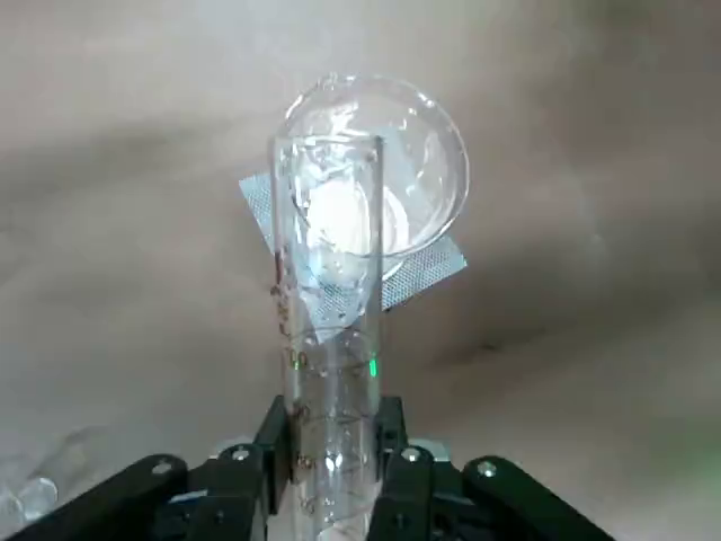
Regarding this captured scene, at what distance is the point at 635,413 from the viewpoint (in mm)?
466

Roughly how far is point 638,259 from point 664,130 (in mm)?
177

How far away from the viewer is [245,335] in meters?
0.419

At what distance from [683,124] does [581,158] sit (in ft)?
0.515

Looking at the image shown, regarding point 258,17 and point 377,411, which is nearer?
point 377,411

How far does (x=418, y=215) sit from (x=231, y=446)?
14.0 centimetres

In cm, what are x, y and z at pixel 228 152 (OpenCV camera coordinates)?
(-13.8, -12.8, 44.9)

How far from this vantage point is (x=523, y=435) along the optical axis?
0.443m

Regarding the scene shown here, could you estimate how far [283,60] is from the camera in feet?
1.567

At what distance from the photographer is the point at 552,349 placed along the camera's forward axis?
1.524ft

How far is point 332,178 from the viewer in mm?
116

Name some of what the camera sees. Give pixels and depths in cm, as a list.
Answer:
- graduated cylinder [328,372]: 12.6 cm

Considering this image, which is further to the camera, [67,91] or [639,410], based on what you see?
[639,410]

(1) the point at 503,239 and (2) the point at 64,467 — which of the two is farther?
(1) the point at 503,239

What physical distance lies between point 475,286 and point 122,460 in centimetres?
37.5

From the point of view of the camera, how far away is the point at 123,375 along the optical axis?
1.301ft

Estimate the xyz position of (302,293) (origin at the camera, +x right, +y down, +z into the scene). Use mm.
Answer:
(-17, 5, 122)

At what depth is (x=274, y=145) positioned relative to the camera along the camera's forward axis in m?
0.118
